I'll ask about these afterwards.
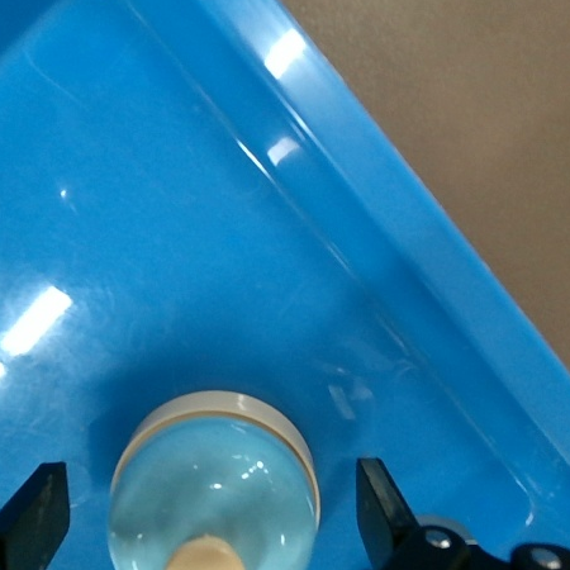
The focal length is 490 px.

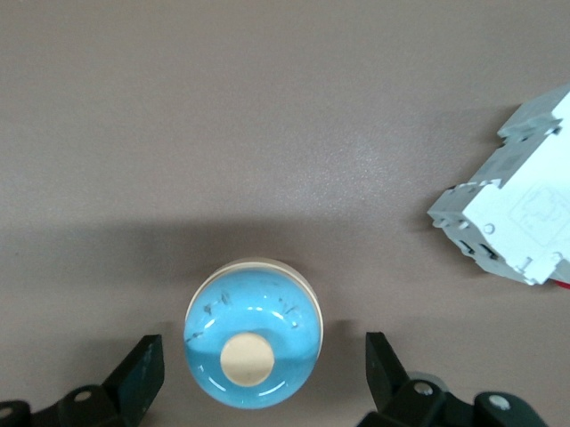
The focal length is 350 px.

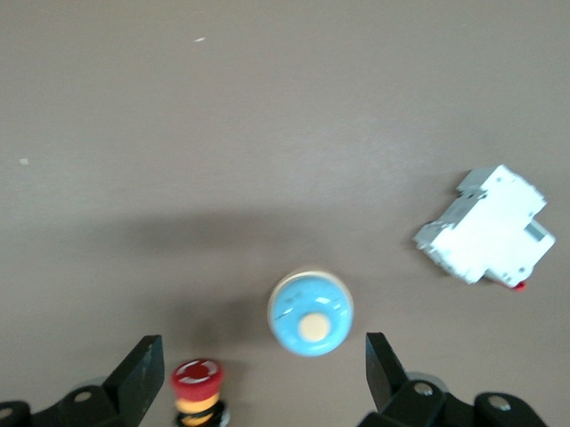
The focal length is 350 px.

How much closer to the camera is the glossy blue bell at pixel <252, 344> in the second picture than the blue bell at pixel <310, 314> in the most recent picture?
109 mm
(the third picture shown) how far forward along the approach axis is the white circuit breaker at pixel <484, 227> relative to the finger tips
around 77 mm
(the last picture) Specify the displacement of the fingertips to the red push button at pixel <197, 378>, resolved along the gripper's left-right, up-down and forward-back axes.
left: 55 mm; down: 71 mm; forward: 82 mm
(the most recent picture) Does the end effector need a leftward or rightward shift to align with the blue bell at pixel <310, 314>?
right
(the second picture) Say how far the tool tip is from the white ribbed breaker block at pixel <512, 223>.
around 118 mm
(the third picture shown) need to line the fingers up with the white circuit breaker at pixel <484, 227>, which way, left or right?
right
